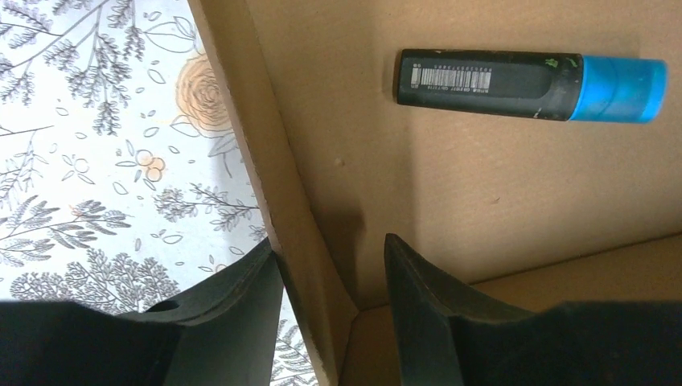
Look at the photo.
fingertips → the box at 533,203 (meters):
0.098
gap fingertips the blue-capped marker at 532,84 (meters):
0.103
